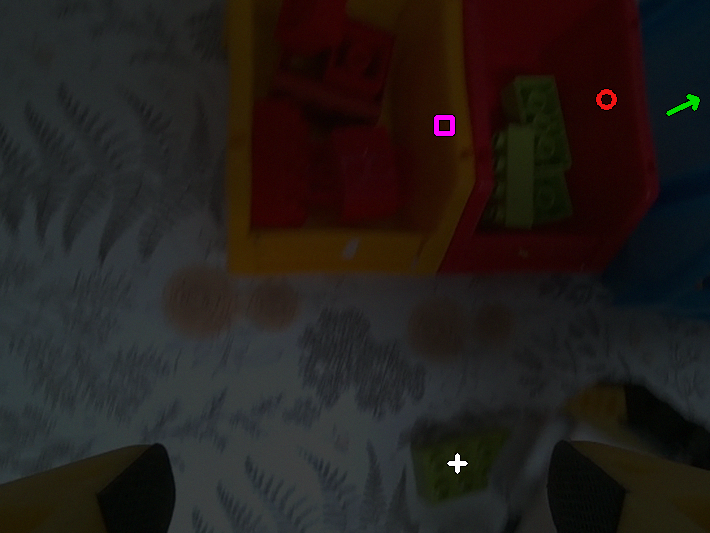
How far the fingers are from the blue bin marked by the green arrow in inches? 12.9
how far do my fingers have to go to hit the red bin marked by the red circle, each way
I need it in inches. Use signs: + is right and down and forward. 6.2, -1.5, 10.4
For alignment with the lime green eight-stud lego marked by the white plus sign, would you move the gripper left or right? right
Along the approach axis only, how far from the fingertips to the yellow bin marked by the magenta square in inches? 8.1
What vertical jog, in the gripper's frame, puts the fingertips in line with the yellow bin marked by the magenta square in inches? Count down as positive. -1.2
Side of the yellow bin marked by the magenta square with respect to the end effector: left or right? right
